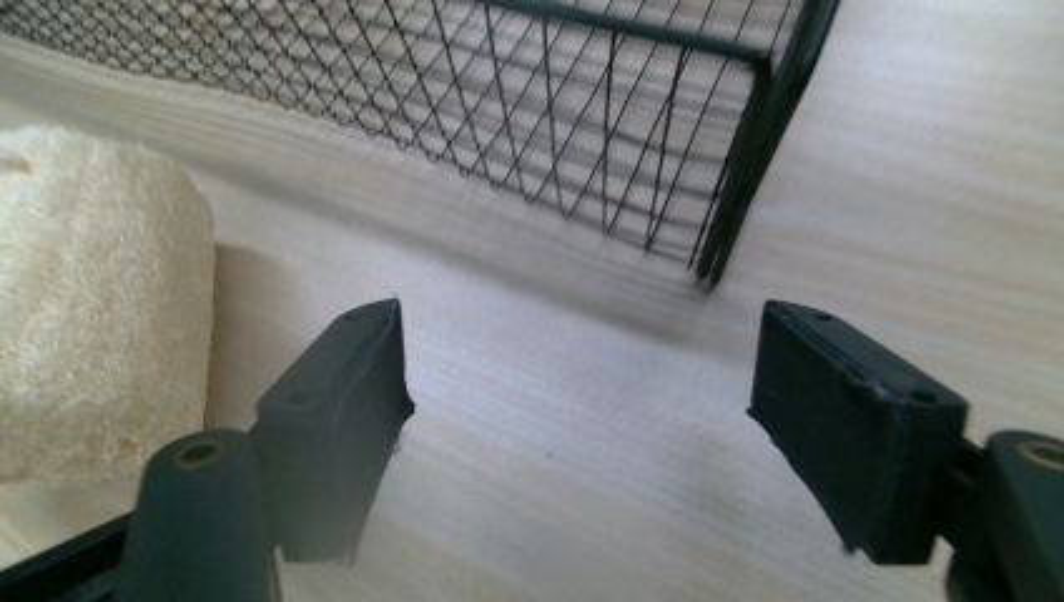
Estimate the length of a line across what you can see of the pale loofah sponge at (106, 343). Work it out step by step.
Physical size ≈ 8.2 cm
Edges: (106, 144), (106, 475)
Apparent size = 475 − 144 = 331 px
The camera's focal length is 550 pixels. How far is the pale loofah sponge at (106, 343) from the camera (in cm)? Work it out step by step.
Distance from the camera = focal length × physical size ÷ apparent size = 550 × 8.2 ÷ 331 = 13.6 cm
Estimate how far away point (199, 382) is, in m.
0.137
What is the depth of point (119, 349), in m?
0.115
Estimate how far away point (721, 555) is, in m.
0.125
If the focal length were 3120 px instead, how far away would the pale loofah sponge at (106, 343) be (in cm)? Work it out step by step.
Distance from the camera = focal length × physical size ÷ apparent size = 3120 × 8.2 ÷ 331 = 77.3 cm
